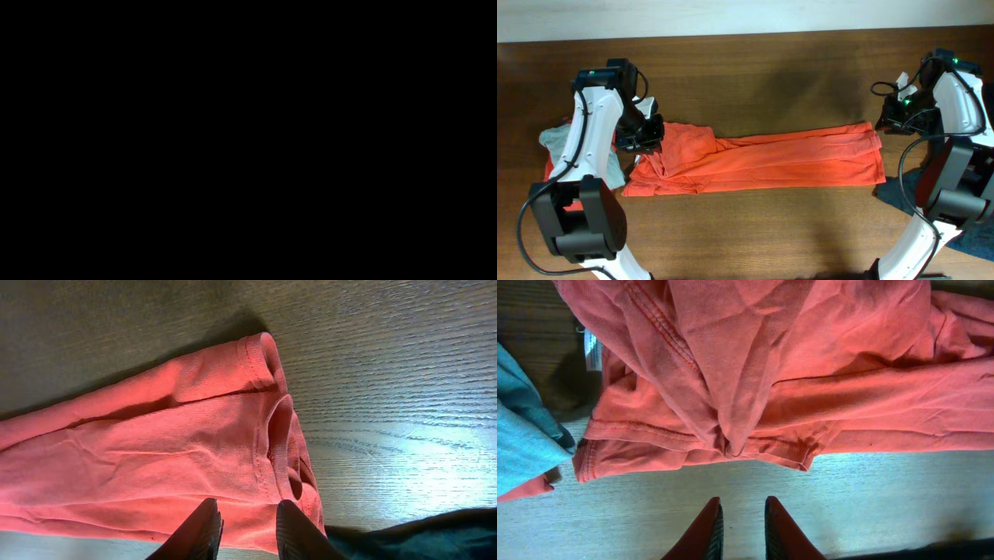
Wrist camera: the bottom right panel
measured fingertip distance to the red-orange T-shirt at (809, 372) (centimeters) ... 12.9
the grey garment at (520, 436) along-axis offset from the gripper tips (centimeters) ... 5.3
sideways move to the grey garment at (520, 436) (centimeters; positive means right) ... -12.9
